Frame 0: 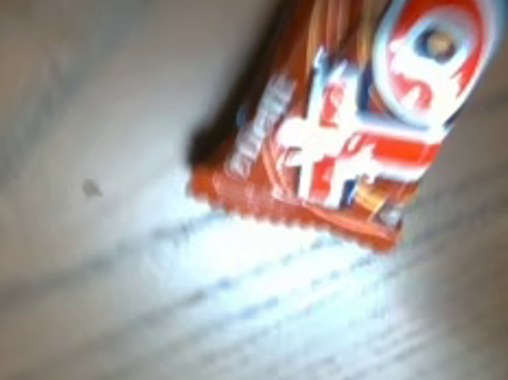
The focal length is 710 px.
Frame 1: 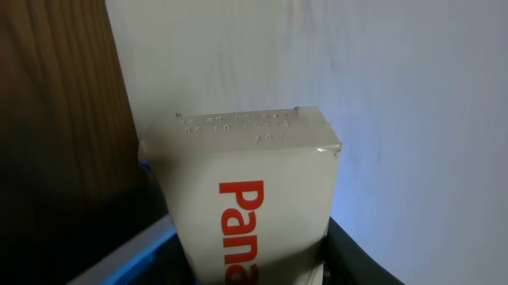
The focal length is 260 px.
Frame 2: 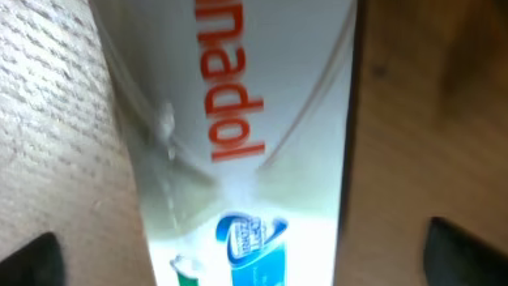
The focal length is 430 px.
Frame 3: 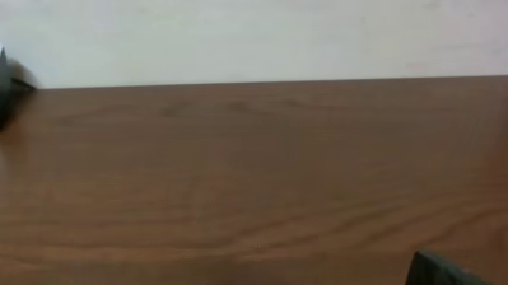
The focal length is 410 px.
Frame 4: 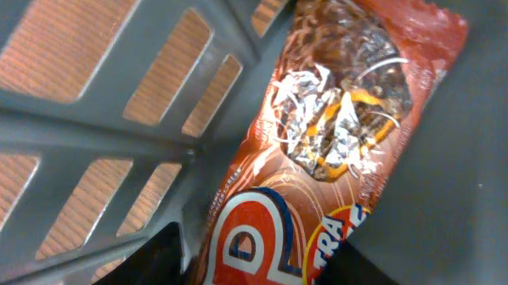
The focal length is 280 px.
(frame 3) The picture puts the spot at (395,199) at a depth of 16 inches.
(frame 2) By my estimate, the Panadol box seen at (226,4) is 3 inches from the camera.
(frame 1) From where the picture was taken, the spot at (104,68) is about 7 inches away.
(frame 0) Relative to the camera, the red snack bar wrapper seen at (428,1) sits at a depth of 5 inches.
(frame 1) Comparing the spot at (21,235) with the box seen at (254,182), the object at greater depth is the spot at (21,235).
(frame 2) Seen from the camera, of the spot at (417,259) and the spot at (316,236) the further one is the spot at (417,259).
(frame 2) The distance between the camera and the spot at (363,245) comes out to 6 inches.
